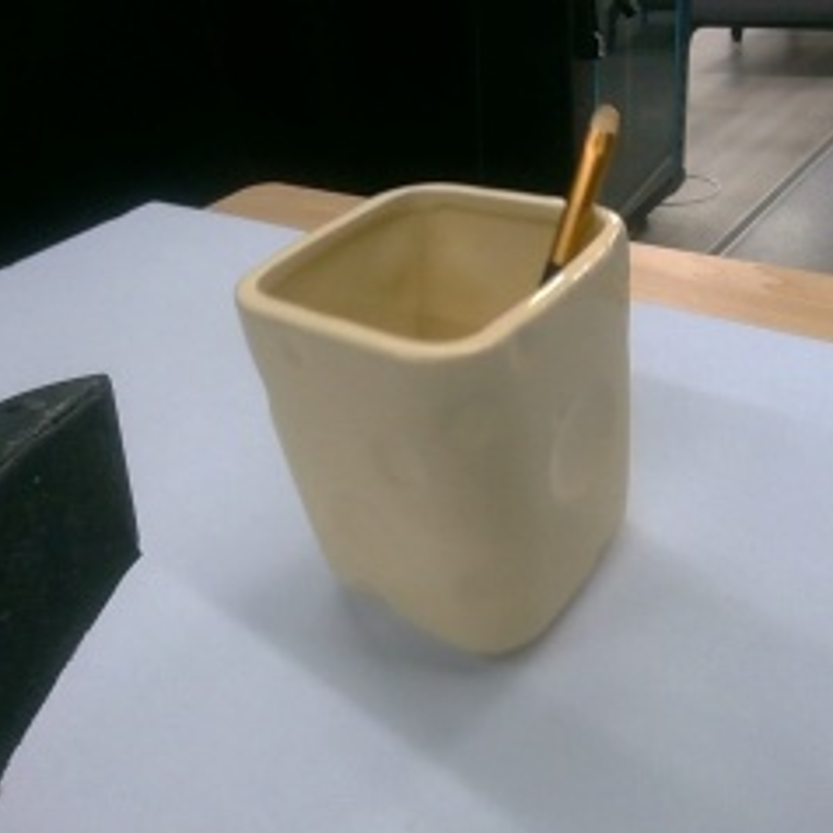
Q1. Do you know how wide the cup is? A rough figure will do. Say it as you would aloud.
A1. One hundred millimetres

